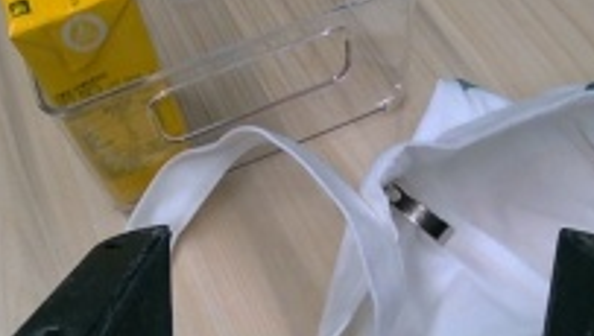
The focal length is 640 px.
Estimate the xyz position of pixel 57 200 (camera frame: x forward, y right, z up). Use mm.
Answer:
(303, -114, -16)

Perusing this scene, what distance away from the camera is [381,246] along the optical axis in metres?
0.207

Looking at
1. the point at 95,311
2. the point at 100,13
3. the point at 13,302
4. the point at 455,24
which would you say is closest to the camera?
the point at 95,311

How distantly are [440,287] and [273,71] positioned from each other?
0.153m

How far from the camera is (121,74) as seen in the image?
232 millimetres

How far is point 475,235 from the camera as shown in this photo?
24.7 centimetres

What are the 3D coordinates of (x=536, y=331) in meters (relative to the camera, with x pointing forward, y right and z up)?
(0.207, 0.080, -0.055)

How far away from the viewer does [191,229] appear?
0.943 feet

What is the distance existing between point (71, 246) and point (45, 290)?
2.3cm

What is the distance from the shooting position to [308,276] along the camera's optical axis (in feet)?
0.885

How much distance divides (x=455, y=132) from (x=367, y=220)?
0.049 metres

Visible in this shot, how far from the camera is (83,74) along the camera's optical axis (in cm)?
22.4

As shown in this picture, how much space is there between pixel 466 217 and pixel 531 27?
0.138 meters

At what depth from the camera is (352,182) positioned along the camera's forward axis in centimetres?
29.3

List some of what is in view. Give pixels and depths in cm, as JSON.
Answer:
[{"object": "carton", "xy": [74, 4], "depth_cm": 20.5}]

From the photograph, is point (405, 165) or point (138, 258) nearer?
point (138, 258)

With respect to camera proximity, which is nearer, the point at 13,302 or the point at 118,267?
the point at 118,267

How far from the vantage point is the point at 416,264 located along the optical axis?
0.246 metres
